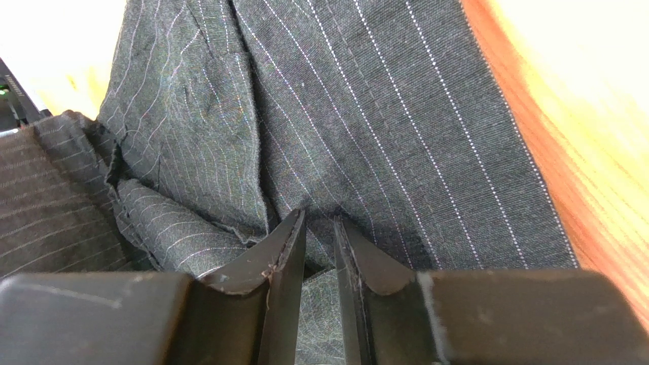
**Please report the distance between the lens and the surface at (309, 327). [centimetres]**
15.2cm.

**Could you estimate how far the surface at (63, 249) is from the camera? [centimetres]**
24.6cm.

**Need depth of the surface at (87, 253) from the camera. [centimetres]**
25.6cm.

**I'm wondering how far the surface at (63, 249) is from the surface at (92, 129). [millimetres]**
105mm.

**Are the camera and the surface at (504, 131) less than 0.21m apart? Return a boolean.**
True

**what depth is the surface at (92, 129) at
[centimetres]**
28.5cm.

